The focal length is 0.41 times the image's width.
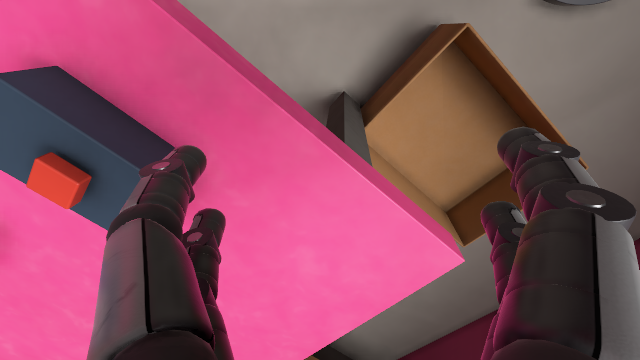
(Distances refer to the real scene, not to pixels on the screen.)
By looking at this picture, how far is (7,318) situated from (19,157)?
1.398ft

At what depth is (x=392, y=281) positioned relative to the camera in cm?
35.4

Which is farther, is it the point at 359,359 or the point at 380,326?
the point at 359,359

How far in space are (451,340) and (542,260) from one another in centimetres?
190.3

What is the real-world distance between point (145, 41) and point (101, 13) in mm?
38

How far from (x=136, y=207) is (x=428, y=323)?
1837 millimetres

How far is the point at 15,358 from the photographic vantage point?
52.6 centimetres

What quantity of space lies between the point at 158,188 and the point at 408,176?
1124 millimetres

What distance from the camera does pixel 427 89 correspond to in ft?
3.175

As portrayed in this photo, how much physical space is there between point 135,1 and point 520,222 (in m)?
0.304

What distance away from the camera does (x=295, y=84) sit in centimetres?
100.0

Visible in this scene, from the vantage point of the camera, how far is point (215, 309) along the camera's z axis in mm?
96

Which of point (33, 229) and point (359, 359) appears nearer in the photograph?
point (33, 229)

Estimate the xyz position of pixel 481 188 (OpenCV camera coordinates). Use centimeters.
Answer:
(65.9, 3.5, 112.8)

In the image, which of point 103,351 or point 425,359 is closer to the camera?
point 103,351

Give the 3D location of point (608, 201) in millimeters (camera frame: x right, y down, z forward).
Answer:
(68, 5, 66)

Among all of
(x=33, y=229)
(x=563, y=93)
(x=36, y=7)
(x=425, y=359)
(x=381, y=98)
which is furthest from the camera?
(x=425, y=359)

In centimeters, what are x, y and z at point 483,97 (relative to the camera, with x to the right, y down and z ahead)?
(57.2, -28.8, 96.7)

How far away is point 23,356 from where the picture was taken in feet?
1.707

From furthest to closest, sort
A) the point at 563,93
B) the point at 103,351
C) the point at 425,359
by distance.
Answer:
the point at 425,359
the point at 563,93
the point at 103,351

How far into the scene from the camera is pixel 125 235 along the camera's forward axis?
68 mm

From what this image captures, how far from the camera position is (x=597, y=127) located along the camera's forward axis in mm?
995

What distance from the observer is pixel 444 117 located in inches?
39.76
